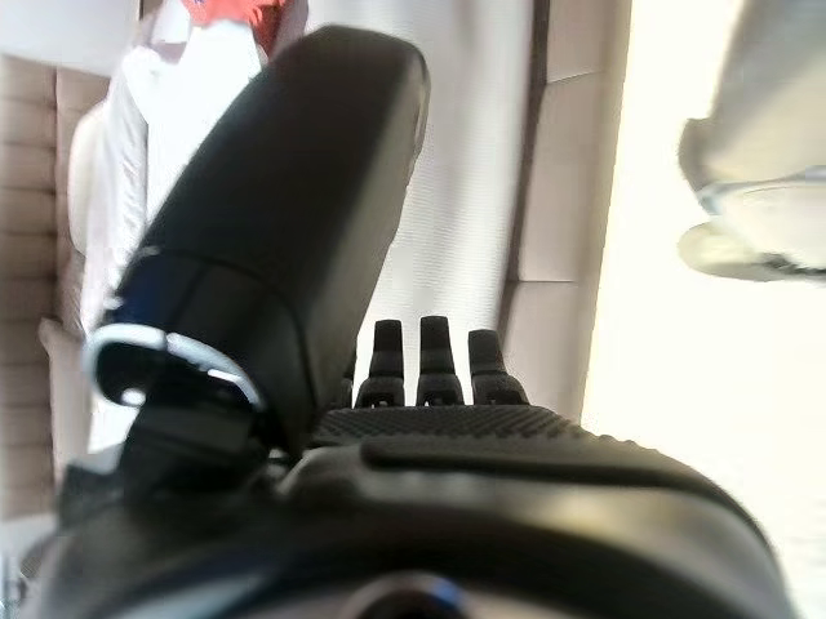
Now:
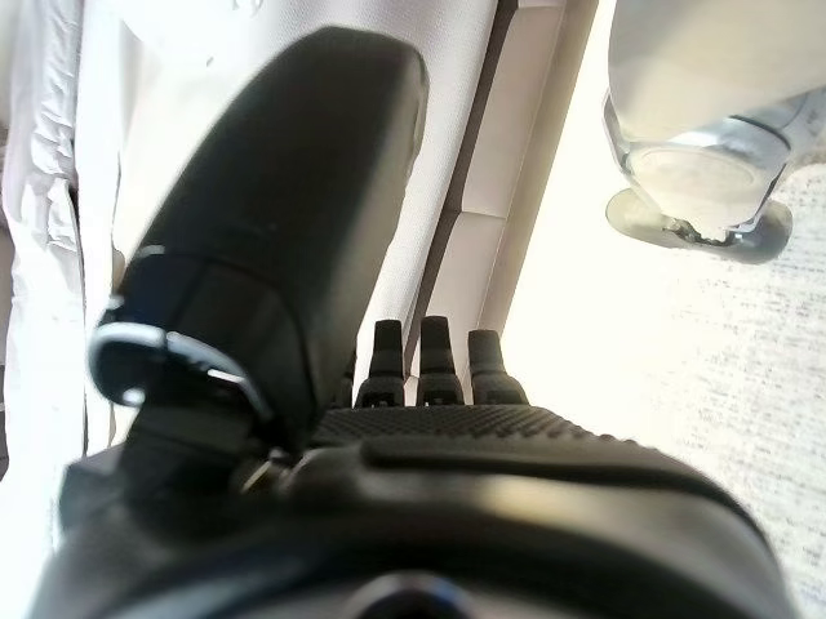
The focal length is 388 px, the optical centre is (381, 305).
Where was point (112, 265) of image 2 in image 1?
hidden
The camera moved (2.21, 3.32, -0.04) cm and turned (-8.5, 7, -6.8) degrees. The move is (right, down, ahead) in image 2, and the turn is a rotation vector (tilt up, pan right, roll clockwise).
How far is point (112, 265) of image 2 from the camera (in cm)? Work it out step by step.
In image 1: hidden, so can't triangulate
Depth by eye ≈ 67.7 cm
